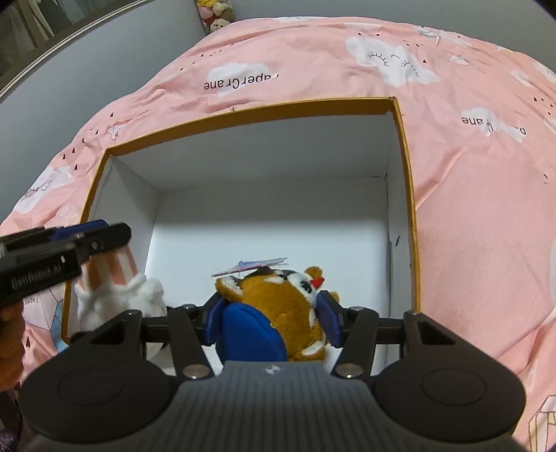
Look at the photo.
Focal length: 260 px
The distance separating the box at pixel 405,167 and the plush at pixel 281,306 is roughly 121 millimeters.
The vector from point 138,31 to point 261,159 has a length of 1798 millimeters.
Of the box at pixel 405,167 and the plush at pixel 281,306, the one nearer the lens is the plush.
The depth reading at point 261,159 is 262 millimeters.
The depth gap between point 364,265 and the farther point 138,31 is 914 millimeters.
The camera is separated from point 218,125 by 220 millimeters.
